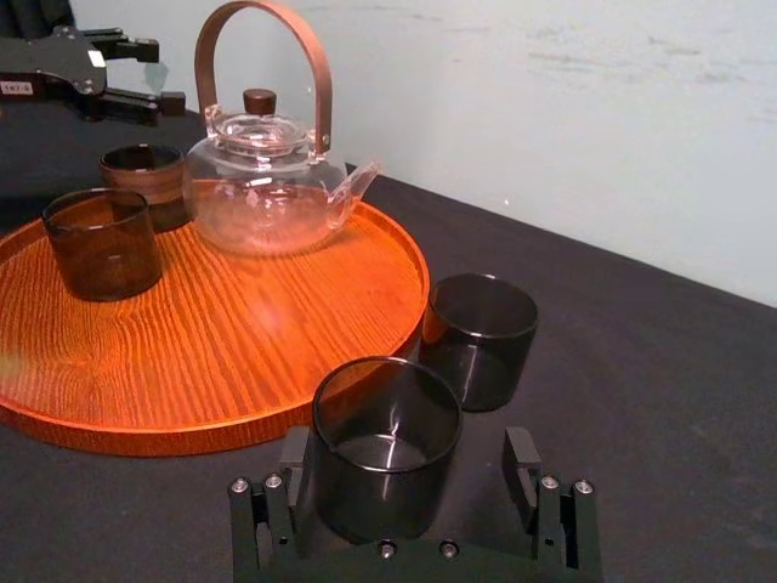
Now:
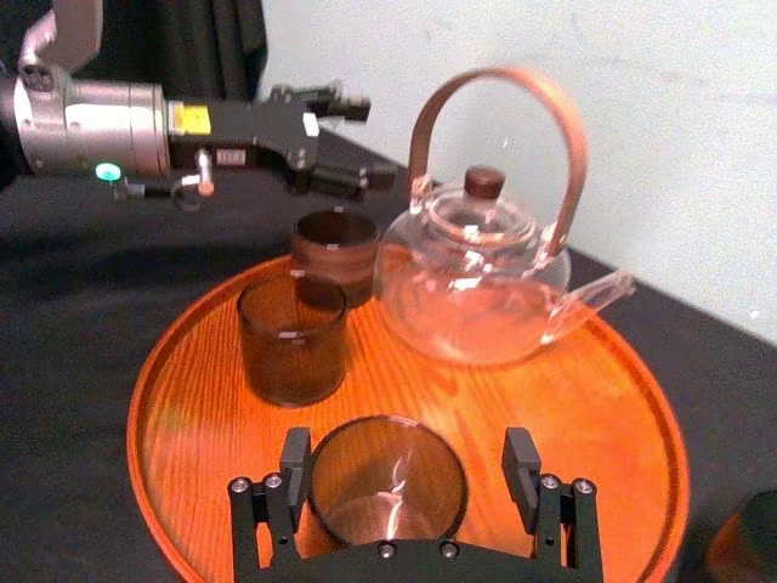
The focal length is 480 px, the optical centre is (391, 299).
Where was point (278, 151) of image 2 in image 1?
[64, 81]
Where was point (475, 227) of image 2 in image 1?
[259, 137]
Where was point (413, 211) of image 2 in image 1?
[210, 137]
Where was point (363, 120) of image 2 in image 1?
[156, 62]
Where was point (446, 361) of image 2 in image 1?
[252, 255]
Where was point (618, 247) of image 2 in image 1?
[409, 166]
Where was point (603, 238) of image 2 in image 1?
[398, 161]
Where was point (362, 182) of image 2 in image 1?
[151, 105]
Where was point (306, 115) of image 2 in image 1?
[92, 51]
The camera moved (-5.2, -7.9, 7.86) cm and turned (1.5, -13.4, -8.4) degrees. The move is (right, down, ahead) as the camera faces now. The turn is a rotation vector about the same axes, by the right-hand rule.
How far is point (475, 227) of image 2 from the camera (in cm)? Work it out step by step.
In image 1: (259, 137)
Lens distortion: small
Corrected for the turn = (259, 137) rotated by (-1.5, 13.4, 8.4) degrees = (398, 147)
Shift in y = 147 - 227 = -80 px
Pixels from centre = 147 - 299 = -152 px
Depth = (focal length * move down - pixels from centre * move ahead) / shift = (480 * (-7.9) - (-152) * 7.86) / (-80) = (-3792 - (-1194.72)) / (-80) = -2597.28 / (-80) = 32.5 cm
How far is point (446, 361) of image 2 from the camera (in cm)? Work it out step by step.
In image 1: (252, 255)
Lens distortion: small
Corrected for the turn = (252, 255) rotated by (-1.5, 13.4, 8.4) degrees = (374, 258)
Shift in y = 258 - 361 = -103 px
Pixels from centre = 258 - 299 = -41 px
Depth = (focal length * move down - pixels from centre * move ahead) / shift = (480 * (-7.9) - (-41) * 7.86) / (-103) = (-3792 - (-322.26)) / (-103) = -3469.74 / (-103) = 33.7 cm
